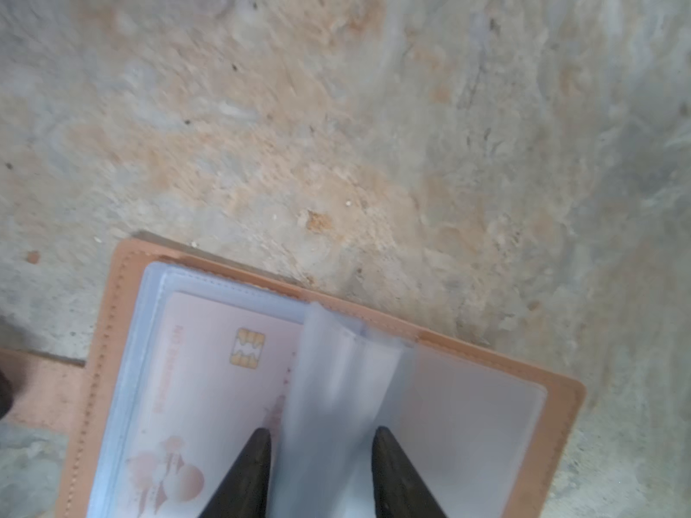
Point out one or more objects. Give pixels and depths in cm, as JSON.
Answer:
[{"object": "pale pink credit card", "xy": [209, 394], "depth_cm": 9.5}, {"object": "tan-pink card holder", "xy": [110, 358], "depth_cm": 8.7}]

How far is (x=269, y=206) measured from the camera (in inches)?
3.81

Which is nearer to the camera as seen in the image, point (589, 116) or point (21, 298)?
point (21, 298)

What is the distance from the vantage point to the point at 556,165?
0.12 metres

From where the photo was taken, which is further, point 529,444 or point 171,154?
point 529,444

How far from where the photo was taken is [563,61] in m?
0.12

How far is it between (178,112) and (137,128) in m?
0.01

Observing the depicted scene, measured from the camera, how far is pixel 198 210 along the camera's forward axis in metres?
0.09

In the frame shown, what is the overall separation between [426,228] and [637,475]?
0.517ft

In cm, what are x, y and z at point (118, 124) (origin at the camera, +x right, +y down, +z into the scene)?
(-6.9, -3.8, 8.4)

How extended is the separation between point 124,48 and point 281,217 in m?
0.06

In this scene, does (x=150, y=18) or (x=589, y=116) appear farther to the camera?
(x=589, y=116)

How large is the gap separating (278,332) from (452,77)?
10.3 centimetres

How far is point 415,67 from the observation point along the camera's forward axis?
0.11 m

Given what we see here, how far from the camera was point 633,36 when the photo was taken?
12.5 centimetres

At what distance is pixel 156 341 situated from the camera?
9.0 centimetres

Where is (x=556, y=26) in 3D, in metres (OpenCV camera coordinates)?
(0.075, -0.078, 0.117)

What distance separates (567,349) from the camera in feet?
0.43
